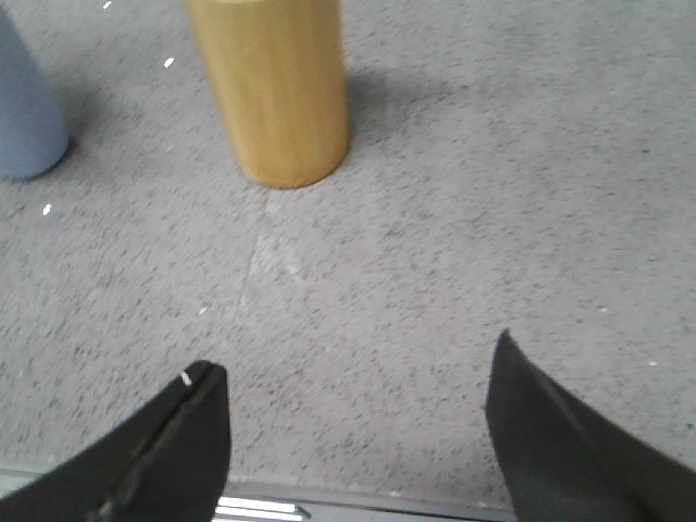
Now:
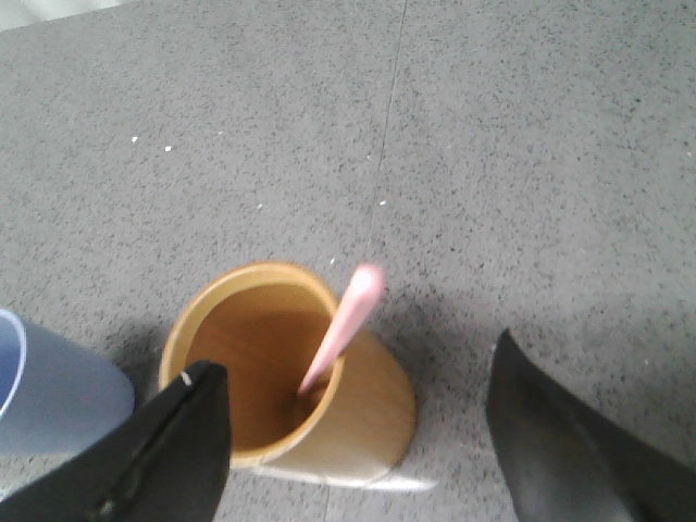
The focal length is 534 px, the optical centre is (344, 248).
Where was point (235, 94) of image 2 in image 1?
out of view
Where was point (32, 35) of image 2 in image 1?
out of view
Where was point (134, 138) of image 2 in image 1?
out of view
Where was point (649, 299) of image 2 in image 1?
[528, 73]
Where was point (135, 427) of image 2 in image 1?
on the gripper
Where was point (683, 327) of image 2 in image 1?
[551, 87]
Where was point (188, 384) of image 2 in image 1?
on the gripper
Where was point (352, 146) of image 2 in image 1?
out of view
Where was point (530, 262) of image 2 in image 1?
[441, 53]
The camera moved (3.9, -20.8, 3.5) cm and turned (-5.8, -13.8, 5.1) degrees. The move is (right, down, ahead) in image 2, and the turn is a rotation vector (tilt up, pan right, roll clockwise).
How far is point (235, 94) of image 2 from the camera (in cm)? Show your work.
Same point in image 1: out of view, so can't triangulate
Depth by eye ~ 49.5 cm
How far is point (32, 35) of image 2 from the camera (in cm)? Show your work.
Same point in image 1: out of view, so can't triangulate
Depth by eye ~ 67.3 cm
